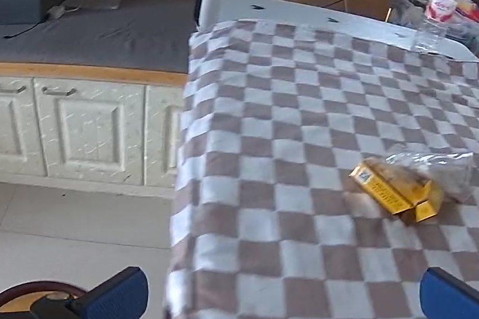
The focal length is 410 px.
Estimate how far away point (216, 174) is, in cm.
41.8
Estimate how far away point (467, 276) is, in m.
0.39
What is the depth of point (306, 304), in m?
0.32
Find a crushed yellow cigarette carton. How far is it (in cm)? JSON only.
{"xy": [411, 200], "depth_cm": 41.8}
